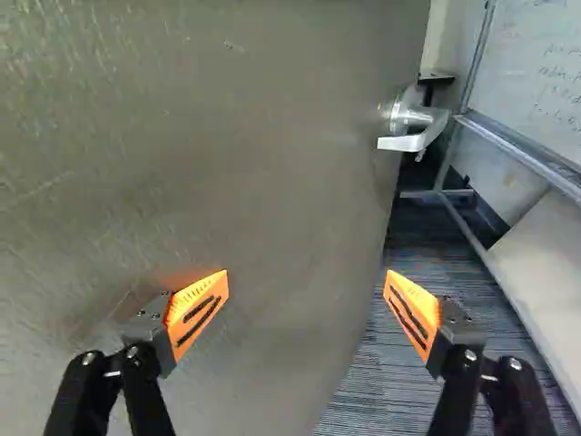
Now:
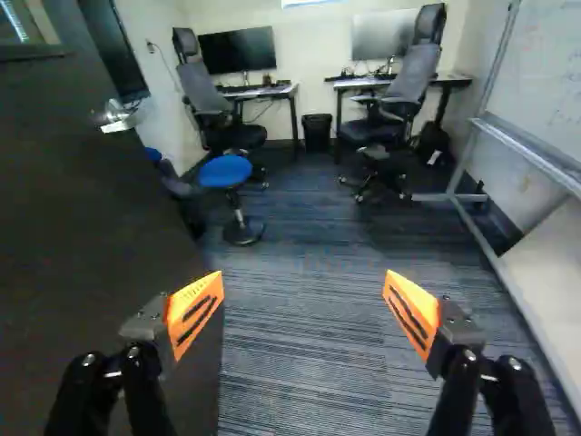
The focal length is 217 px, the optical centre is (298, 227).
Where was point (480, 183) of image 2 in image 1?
[466, 178]
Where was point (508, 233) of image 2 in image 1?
[495, 226]
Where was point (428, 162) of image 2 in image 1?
[415, 159]
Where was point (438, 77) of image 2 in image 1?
[422, 76]
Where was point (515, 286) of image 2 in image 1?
[503, 278]
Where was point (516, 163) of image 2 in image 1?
[499, 158]
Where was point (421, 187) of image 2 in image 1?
[409, 184]
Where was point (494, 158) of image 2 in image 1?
[478, 154]
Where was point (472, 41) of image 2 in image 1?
[453, 40]
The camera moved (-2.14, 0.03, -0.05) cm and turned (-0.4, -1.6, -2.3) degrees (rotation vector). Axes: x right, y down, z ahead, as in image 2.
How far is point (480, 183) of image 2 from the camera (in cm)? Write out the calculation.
In image 1: (466, 178)
Lens distortion: small
Corrected for the turn = (466, 178) rotated by (0.4, 1.6, 2.3) degrees = (478, 182)
Parallax in x = 478 − 480 = -2 px, too small to triangulate
Depth by eye ≈ 172.9 cm
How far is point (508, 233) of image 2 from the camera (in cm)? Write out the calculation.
In image 1: (495, 226)
Lens distortion: small
Corrected for the turn = (495, 226) rotated by (0.4, 1.6, 2.3) degrees = (506, 233)
Parallax in x = 506 − 508 = -2 px, too small to triangulate
Depth by eye ≈ 141.0 cm
